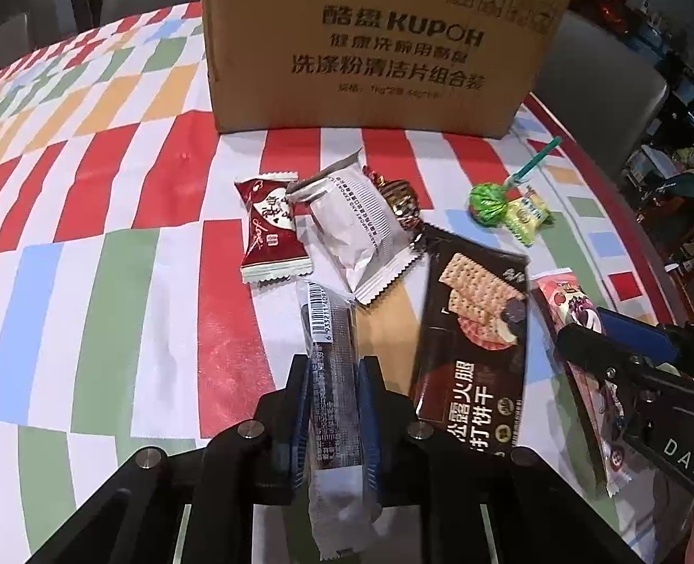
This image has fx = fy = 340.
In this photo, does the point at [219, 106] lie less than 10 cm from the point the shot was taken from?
no

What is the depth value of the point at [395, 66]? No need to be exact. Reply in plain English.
It's about 18 cm away.

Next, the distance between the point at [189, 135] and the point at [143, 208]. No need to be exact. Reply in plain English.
Around 7 cm, point to point.

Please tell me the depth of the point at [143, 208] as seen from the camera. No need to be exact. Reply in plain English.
It's about 17 cm away.

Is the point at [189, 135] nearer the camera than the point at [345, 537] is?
no

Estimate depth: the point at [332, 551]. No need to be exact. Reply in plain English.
10 cm or so.

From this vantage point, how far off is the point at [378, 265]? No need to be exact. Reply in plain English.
Around 16 cm.

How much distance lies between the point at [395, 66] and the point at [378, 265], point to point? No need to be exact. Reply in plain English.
Around 13 cm.

